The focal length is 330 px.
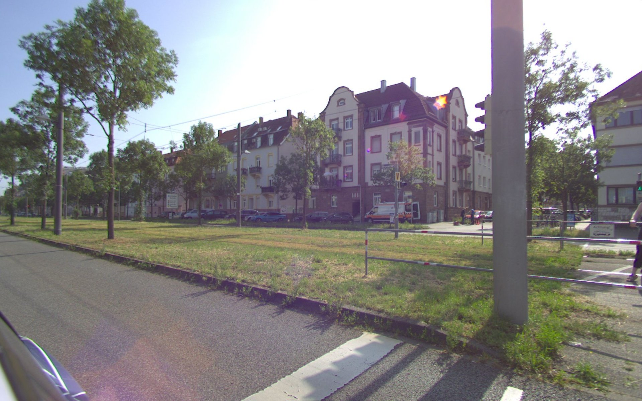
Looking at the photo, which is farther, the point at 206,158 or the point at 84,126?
the point at 206,158

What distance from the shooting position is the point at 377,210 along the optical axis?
38013 millimetres

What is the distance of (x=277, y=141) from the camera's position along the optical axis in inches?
2168

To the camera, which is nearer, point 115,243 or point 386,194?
point 115,243

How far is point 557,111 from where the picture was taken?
12.6 m

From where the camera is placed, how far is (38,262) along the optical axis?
30.6ft

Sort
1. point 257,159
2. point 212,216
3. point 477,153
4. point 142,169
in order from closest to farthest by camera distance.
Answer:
point 142,169, point 212,216, point 477,153, point 257,159

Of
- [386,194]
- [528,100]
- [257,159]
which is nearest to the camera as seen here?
[528,100]

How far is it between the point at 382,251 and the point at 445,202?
35.0m

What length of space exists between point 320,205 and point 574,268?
40745 millimetres

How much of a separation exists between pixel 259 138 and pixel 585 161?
4626cm

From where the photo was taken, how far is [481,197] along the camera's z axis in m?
53.3

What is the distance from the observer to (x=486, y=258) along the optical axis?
8.71 m

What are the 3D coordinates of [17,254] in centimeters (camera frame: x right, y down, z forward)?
(-1022, 182, 1140)

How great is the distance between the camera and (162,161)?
38363 millimetres

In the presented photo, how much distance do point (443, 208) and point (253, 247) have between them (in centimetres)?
3533

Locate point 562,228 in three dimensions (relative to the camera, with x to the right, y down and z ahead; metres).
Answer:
(16.48, 1.87, 22.26)

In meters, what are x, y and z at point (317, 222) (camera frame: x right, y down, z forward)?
(0.19, 2.20, 32.55)

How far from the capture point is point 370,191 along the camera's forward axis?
140 ft

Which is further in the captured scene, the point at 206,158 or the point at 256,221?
the point at 256,221

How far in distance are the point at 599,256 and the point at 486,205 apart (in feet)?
168

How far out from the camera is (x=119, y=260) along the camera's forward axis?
9447 mm

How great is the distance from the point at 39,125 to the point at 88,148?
3.35 m
